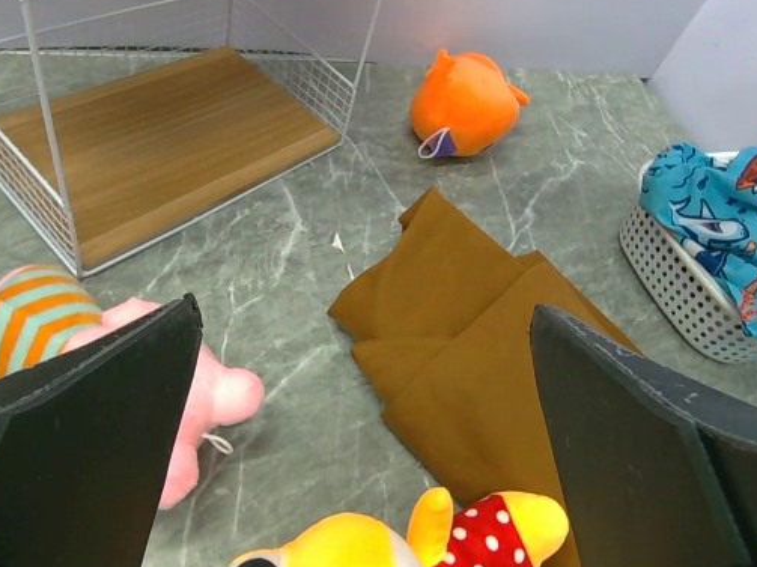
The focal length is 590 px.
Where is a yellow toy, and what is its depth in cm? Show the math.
Location: (477, 554)
Endpoints: (285, 545), (560, 545)
Size in the image = 560 - 285 = 275 px
Real size ≈ 17.0 cm
Depth = focal length × real size / size in the image = 590 × 17.0 / 275 = 36.5 cm
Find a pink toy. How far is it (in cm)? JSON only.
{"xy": [36, 316], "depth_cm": 36.1}
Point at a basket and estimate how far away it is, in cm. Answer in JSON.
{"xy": [699, 309], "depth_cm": 56.3}
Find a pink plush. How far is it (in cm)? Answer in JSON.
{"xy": [224, 393], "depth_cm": 36.6}
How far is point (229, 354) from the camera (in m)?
0.460
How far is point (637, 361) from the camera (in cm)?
10.3
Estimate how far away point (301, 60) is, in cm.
72.9
